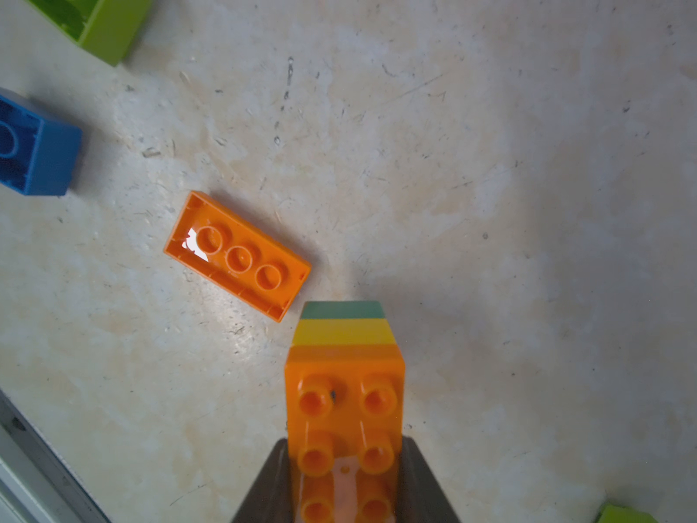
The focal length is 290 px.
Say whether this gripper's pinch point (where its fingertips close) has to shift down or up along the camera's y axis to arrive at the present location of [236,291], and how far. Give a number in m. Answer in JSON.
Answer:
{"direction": "up", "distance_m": 0.042}

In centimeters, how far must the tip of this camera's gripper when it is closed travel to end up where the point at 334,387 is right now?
3.4

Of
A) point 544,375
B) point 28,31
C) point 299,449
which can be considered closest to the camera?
point 299,449

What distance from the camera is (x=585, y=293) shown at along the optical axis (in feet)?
0.534

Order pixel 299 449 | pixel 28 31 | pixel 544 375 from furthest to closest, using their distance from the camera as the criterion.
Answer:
pixel 544 375, pixel 28 31, pixel 299 449

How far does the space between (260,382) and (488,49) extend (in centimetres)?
19.6

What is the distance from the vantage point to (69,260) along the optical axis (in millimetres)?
152

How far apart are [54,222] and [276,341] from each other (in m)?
0.125

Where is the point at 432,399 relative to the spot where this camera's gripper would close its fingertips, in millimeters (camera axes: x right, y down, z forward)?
(51, 23, 83)

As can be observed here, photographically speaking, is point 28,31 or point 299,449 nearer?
point 299,449

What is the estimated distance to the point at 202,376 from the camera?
16.8cm

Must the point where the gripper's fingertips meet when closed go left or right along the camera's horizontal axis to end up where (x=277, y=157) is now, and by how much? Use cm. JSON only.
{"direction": "left", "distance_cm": 3.4}

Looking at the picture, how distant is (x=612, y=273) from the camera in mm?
161

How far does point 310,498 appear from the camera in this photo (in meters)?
0.072

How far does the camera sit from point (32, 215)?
14.7cm

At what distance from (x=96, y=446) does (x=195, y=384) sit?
0.260 feet

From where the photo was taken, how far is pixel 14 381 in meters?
0.166

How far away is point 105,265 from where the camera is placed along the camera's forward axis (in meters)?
0.153

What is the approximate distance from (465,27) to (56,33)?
17.8 centimetres

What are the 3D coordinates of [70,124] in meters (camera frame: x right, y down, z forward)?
(-0.127, -0.058, 0.137)

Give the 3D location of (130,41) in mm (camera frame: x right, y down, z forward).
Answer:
(-95, -89, 133)

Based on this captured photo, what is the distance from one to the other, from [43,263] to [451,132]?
0.712 ft

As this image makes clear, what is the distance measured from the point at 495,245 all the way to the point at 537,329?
5.4 cm

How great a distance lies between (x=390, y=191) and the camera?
0.149 m

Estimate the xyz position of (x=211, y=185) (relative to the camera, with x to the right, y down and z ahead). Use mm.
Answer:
(-68, -34, 147)

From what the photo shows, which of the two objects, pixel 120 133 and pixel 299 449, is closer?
pixel 299 449

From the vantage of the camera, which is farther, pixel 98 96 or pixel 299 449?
pixel 98 96
